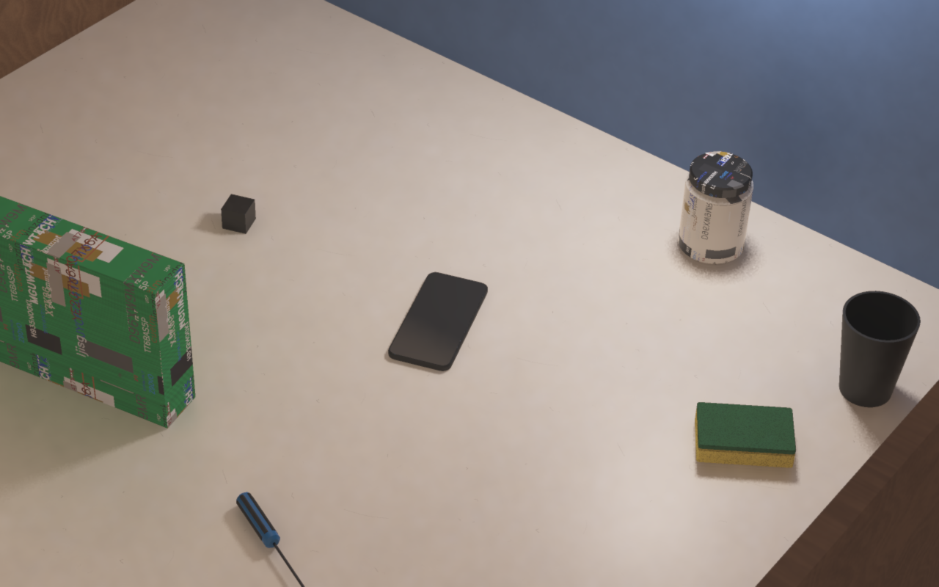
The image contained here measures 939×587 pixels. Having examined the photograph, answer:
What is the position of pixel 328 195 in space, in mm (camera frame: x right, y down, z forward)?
(-169, -117, 2388)

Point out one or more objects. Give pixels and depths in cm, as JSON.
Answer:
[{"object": "jar", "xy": [716, 208], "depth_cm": 225.2}, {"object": "phone", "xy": [438, 321], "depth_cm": 221.2}]

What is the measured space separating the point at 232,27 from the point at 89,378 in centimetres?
71.5

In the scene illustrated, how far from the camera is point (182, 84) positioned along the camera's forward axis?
255.0 centimetres

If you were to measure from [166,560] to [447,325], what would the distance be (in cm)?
43.7

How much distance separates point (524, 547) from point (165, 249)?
23.72 inches

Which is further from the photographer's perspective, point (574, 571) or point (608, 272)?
point (608, 272)

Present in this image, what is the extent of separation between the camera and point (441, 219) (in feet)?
7.75

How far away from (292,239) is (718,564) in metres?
0.66

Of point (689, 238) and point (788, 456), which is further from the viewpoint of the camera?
point (689, 238)

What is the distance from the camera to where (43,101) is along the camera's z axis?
2514 millimetres

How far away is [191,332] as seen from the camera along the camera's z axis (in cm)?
219.9

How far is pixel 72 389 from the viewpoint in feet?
6.96

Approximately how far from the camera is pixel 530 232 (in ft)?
7.70

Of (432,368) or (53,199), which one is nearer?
(432,368)

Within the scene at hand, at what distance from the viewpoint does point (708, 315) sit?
2245 mm

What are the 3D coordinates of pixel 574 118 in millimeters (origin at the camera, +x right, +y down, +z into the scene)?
(132, -220, 2521)

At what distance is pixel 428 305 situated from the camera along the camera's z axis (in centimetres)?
223.1
